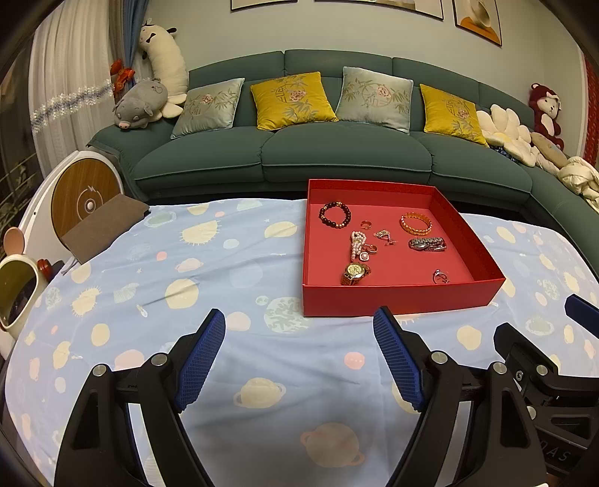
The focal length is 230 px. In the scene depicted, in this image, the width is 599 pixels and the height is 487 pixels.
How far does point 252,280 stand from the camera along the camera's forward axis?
10.85 inches

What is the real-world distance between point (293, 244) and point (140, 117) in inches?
47.01

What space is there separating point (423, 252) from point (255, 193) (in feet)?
2.825

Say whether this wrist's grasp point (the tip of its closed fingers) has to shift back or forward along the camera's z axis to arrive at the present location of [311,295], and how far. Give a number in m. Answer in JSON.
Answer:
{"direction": "forward", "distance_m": 0.078}

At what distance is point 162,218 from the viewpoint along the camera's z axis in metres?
0.397

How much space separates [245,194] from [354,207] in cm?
73.8

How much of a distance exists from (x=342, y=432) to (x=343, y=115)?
131.0 centimetres

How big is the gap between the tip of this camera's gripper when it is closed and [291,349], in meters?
0.094

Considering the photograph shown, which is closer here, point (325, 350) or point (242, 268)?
point (325, 350)

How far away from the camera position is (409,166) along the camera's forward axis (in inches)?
31.54

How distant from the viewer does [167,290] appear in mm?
260

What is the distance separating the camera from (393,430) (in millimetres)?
137

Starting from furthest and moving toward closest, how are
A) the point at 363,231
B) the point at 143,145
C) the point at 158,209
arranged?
1. the point at 143,145
2. the point at 158,209
3. the point at 363,231

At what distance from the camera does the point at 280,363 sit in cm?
19.4

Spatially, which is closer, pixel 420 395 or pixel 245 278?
pixel 420 395

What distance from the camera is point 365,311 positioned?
222 millimetres

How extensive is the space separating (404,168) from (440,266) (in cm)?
66.5

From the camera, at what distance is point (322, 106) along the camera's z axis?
1049 mm

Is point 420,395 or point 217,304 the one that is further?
point 217,304

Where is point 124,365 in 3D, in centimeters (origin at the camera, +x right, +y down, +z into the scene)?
(-19.3, 12.4, 17.7)

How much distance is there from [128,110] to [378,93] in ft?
4.312

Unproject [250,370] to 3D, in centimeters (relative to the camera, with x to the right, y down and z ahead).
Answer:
(-4.6, 10.8, 18.8)

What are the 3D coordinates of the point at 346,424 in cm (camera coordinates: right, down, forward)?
(3.7, 13.9, 14.7)

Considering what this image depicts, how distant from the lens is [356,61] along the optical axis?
106.3 centimetres

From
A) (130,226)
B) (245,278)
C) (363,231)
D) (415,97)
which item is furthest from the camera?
(415,97)

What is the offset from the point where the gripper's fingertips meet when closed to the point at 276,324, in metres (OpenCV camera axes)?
(-0.025, 0.039, 0.098)

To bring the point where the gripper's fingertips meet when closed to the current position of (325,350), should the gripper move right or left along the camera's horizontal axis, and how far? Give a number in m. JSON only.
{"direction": "right", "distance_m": 0.023}
